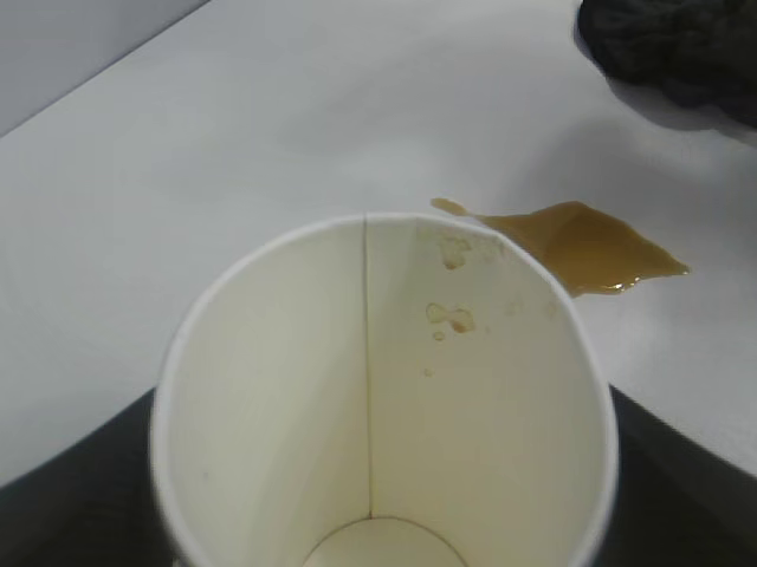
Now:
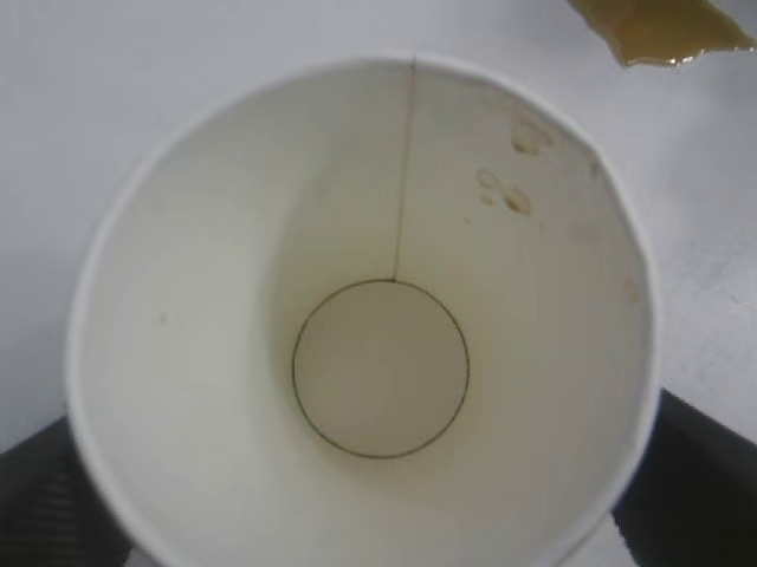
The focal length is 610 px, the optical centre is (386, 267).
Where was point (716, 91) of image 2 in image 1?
[660, 313]
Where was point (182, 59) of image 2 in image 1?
[161, 318]
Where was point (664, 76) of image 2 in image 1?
[613, 302]
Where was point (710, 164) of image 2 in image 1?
[670, 383]
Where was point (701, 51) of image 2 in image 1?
[640, 277]
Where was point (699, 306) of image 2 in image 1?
hidden
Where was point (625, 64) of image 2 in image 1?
[572, 293]
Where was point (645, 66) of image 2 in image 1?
[591, 294]
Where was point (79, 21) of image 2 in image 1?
[66, 290]
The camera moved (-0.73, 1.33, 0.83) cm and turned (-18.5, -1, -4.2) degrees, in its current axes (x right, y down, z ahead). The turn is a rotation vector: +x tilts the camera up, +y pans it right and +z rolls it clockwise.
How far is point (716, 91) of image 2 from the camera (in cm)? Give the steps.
Match in image 1: (660, 313)
Lens distortion: small
Corrected for the turn = (660, 313) rotated by (18.5, 1, 4.2) degrees = (683, 134)
Shift in y = 134 - 91 = 43 px
Pixels from centre = 134 - 267 = -133 px
Depth = (focal length × move down - pixels from centre × move ahead) / shift = (610 × 1.33 - (-133) × 0.83) / 43 = (811.3 - (-110.39)) / 43 = 921.69 / 43 = 21.4 cm
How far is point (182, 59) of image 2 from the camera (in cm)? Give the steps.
Match in image 1: (161, 318)
Lens distortion: small
Corrected for the turn = (161, 318) rotated by (18.5, 1, 4.2) degrees = (171, 102)
Shift in y = 102 - 59 = 43 px
Pixels from centre = 102 - 267 = -165 px
Depth = (focal length × move down - pixels from centre × move ahead) / shift = (610 × 1.33 - (-165) × 0.83) / 43 = (811.3 - (-136.95)) / 43 = 948.25 / 43 = 22.1 cm
